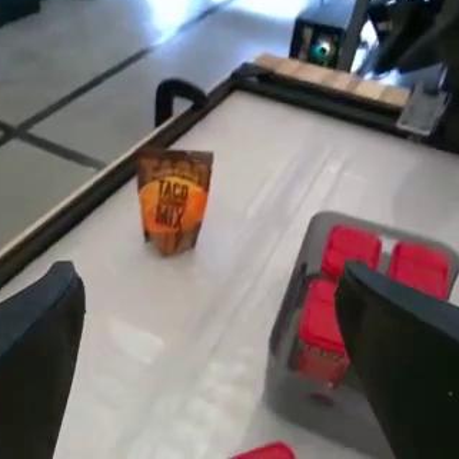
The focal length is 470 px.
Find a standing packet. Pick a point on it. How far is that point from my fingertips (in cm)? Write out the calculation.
Where the fingertips would meet: pixel (209, 288), depth ≈ 11.0 cm
Standing packet: pixel (173, 202), depth ≈ 51.4 cm
Ahead = object depth - fingertip depth = 51.4 - 11.0 = 40.4 cm
Right of the fingertips ≈ -0.2 cm
Down from the fingertips ≈ -2.5 cm
Straight-line distance = √(ahead² + right² + down²) = √(40.4² + (-0.2)² + (-2.5)²) = 40.5 cm
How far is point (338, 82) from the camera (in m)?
0.932
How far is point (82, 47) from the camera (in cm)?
335.1
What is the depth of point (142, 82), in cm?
292.1
